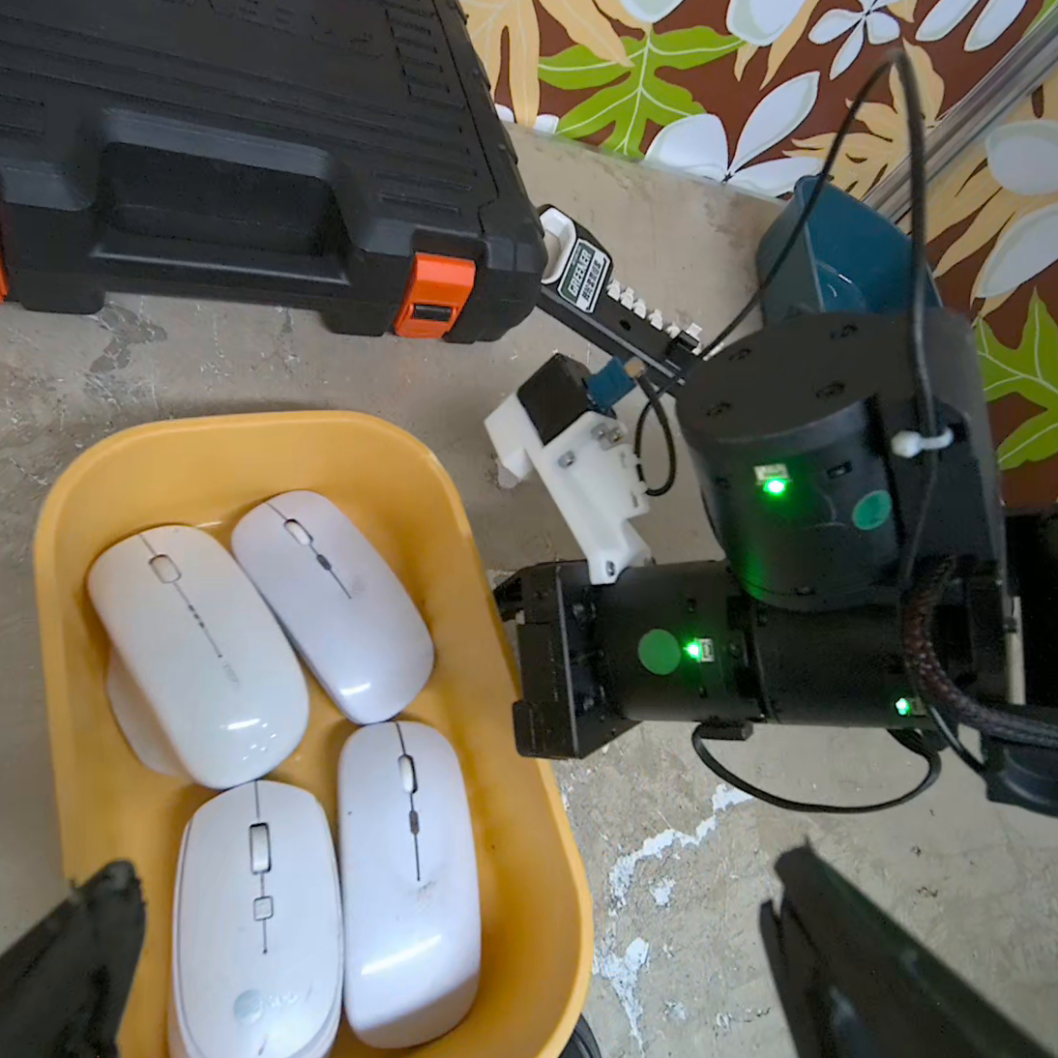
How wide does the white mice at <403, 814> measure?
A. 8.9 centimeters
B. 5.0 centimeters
B.

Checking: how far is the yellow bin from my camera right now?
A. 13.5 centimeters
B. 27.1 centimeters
B.

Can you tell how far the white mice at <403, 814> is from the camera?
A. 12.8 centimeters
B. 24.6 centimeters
B.

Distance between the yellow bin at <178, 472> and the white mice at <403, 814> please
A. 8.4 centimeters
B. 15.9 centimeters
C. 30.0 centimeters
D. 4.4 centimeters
B.

